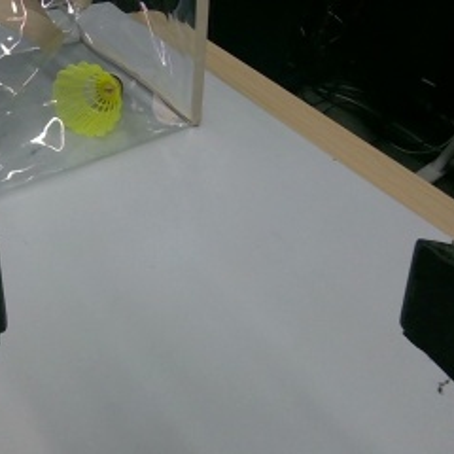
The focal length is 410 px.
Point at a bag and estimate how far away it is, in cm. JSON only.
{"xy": [14, 89], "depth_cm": 39.8}
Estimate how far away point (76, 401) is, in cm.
22.5
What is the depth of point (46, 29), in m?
0.35
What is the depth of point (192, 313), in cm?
27.2
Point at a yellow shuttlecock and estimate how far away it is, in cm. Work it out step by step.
Pixel: (89, 89)
Edges: (87, 63), (87, 135)
Span in the image = 135 − 63 = 72 px
Actual span ≈ 6.2 cm
Depth = focal length × actual span ÷ span in the image = 410 × 6.2 ÷ 72 = 35.3 cm
